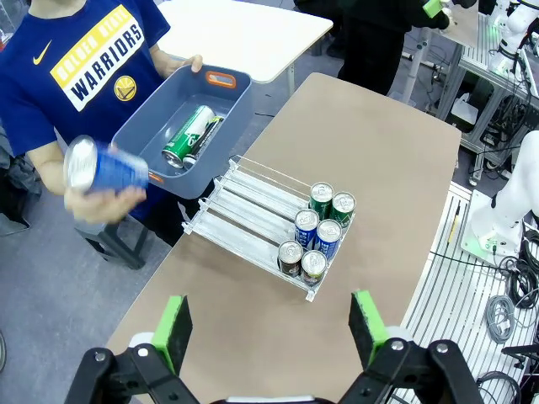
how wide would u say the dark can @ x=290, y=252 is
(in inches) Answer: 1.8in
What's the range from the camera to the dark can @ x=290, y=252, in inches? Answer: 24.2in
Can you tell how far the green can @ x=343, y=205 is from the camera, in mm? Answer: 636mm
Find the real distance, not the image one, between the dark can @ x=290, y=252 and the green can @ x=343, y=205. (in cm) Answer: 14.9cm
